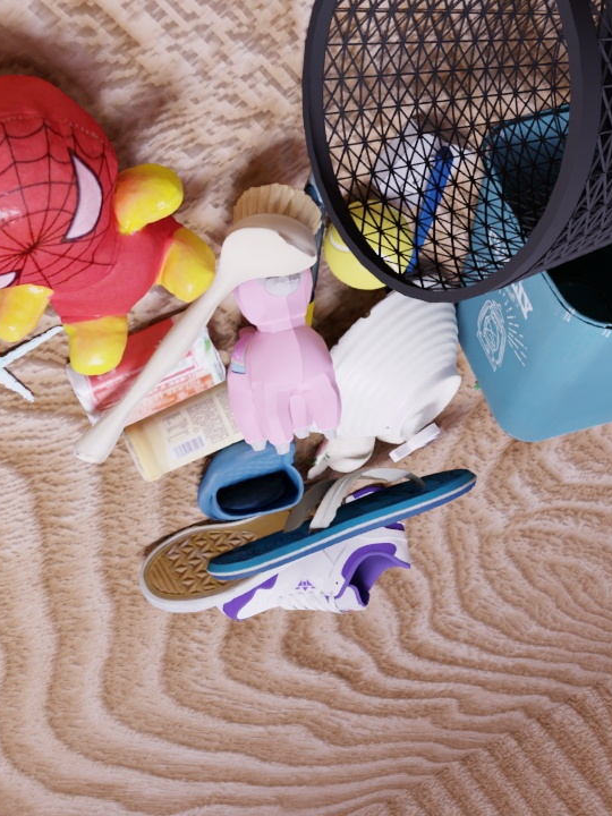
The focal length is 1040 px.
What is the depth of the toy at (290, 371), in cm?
79.6
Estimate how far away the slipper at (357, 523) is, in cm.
102.7
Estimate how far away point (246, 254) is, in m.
0.710
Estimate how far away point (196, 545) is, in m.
1.069
